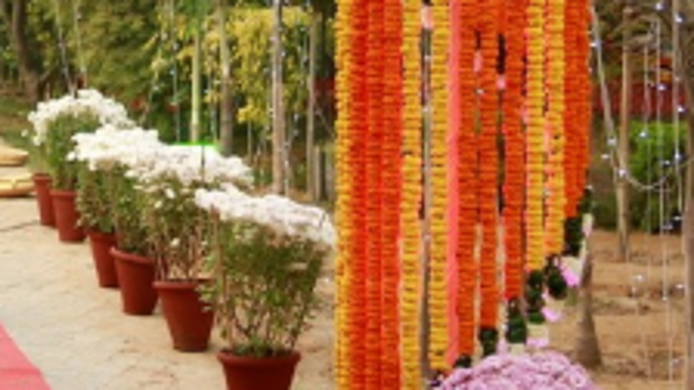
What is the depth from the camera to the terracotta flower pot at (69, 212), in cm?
1183.6
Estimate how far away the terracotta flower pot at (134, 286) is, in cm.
990.6
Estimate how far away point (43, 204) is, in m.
12.418
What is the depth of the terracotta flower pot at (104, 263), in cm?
1056.2
